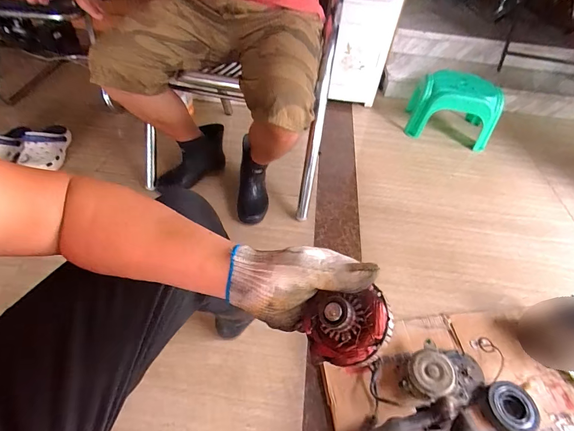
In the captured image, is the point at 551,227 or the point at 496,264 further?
the point at 551,227

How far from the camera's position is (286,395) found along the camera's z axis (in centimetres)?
72.8

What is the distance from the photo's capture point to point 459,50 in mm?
2033

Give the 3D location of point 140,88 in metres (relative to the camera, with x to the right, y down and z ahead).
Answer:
(-0.356, -0.309, 0.786)

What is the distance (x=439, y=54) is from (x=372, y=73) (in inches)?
30.54

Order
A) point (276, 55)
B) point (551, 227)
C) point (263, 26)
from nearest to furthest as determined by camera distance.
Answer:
point (276, 55) < point (263, 26) < point (551, 227)

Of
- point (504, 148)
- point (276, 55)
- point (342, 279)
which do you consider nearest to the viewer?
point (342, 279)

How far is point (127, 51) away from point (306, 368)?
2.691 ft

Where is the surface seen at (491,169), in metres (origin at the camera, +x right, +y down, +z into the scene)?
(0.897, -0.202, 1.420)

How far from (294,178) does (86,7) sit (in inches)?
32.50

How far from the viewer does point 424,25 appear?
2.028 metres

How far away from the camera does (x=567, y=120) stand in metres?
1.822

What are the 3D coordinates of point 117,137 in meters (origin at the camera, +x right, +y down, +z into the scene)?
(-0.657, -0.301, 1.256)

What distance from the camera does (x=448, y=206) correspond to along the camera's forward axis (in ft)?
4.002

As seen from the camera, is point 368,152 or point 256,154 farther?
point 368,152

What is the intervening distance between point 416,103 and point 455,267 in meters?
0.858

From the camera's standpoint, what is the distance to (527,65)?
190.7 cm

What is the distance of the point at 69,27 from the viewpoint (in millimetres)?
1530

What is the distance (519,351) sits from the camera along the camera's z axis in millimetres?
829

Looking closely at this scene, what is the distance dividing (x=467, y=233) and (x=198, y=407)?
0.996 meters

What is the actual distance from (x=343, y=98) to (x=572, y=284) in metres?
1.189

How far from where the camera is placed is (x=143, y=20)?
2.522 feet
